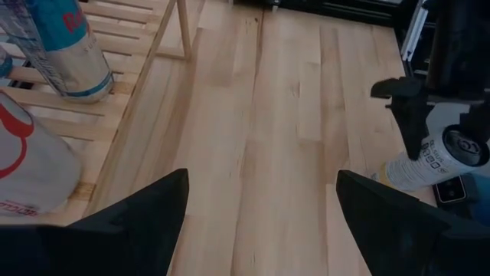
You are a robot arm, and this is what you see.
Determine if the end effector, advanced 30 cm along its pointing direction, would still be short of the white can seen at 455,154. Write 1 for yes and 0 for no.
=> 0
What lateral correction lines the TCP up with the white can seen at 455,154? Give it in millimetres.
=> 232 to the right
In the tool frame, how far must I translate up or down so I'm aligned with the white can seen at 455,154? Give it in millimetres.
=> 57 down
